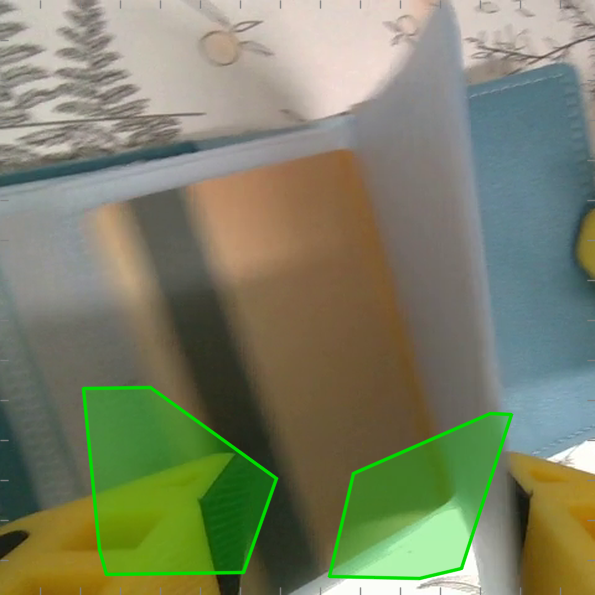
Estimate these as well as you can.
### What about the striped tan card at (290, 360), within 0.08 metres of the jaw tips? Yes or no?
Yes.

